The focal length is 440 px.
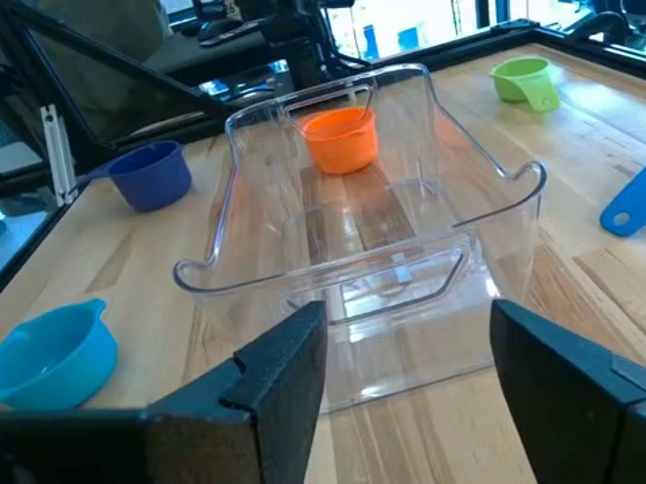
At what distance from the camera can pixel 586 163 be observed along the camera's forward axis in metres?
0.361

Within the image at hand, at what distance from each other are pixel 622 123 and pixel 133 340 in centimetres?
47.9

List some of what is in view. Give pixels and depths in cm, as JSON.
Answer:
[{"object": "basket", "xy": [365, 256], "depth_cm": 18.4}]

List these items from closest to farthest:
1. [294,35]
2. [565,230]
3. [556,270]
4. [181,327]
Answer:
[556,270], [565,230], [181,327], [294,35]

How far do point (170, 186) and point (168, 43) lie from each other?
3.078 feet

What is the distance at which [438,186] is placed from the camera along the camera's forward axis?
400mm

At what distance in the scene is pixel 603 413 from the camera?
59 mm

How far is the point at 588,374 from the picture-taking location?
0.209ft

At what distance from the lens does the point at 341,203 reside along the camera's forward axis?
42.5cm

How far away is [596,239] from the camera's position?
28.3cm

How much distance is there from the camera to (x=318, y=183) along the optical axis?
47.5 centimetres

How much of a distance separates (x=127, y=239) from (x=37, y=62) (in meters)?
0.336

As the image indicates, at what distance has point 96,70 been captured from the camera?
4.462 feet

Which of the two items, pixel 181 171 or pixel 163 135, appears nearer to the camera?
pixel 181 171

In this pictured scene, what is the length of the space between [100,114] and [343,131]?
1206 millimetres

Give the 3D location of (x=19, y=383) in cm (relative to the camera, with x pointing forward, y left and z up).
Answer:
(30.8, 19.8, -9.3)

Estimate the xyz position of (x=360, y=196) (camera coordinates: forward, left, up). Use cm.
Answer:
(42.5, -3.7, 4.4)

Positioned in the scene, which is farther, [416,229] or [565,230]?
[416,229]
